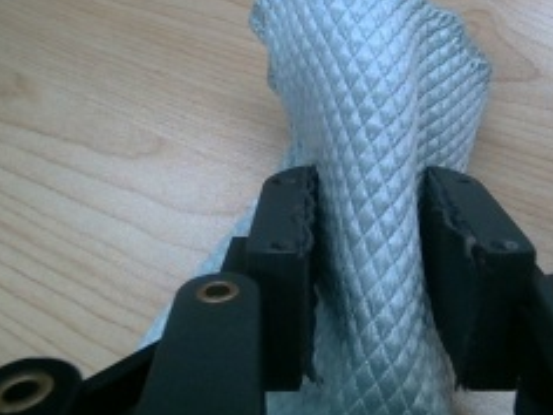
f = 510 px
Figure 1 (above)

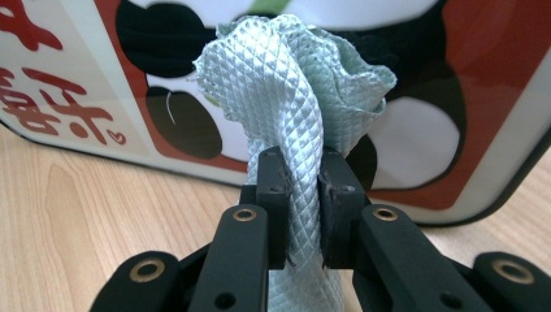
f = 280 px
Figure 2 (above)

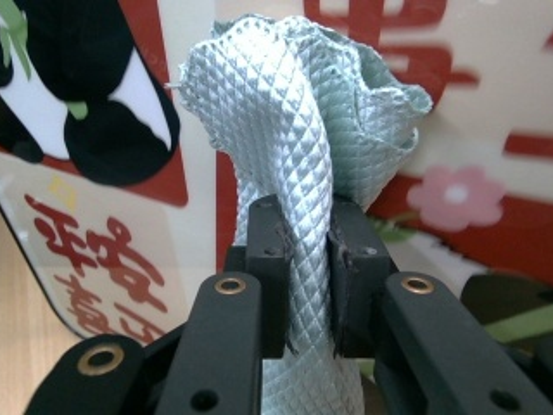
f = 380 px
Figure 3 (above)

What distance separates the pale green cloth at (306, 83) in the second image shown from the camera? about 7.9 cm
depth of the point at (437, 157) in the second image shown about 10.3 cm
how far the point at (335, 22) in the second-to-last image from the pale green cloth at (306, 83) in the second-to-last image about 2.1 cm
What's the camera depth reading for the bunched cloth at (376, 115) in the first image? about 8.0 cm
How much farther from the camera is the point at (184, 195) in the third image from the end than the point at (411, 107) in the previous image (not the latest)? 4.0 cm
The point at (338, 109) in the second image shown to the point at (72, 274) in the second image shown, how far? about 17.4 cm
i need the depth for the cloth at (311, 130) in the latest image about 7.8 cm
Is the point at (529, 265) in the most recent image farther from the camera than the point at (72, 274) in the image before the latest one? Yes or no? no
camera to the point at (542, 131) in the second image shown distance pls about 8.4 cm
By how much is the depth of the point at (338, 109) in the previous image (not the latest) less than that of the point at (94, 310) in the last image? 14.9 cm
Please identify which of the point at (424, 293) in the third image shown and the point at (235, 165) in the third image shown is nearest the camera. the point at (424, 293) in the third image shown
